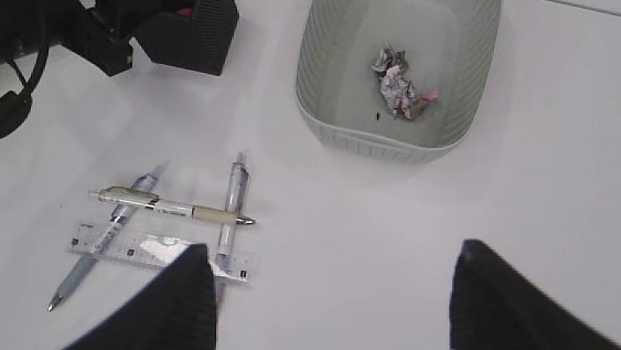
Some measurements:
| TCP lateral offset to the ruler | 147 mm to the left. |
| jaw tips to the ruler forward along the tool axis | 302 mm. |
| distance, fingertips to the basket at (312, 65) | 379 mm. |
